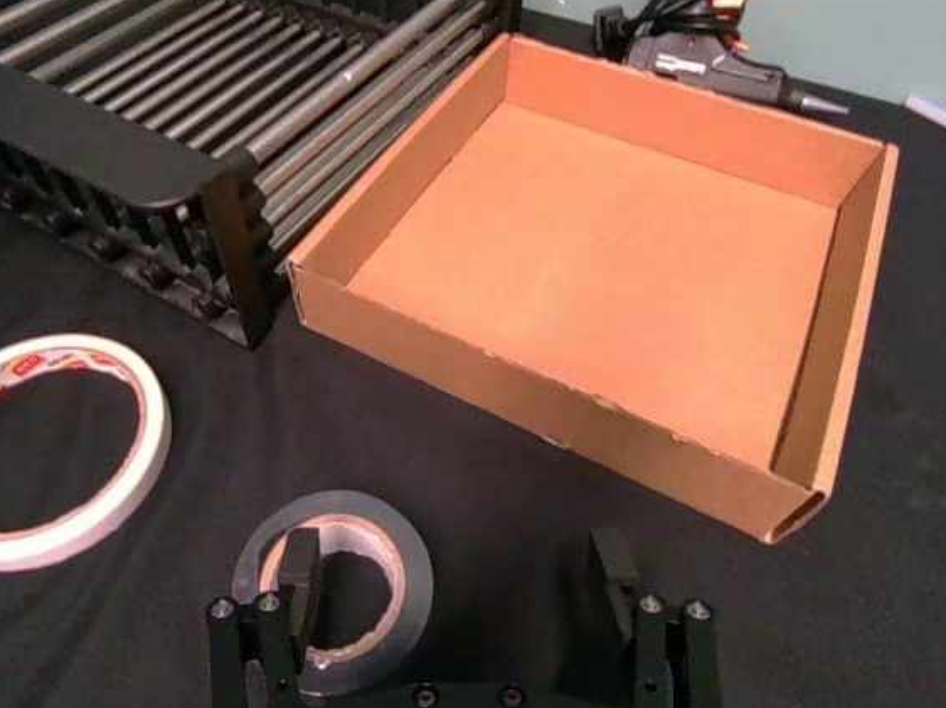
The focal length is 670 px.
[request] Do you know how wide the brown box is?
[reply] 20.3cm
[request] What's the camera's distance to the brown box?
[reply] 31.2cm
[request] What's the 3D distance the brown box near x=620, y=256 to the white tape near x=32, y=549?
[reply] 26.4cm
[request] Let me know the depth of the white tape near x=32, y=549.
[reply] 21.6cm
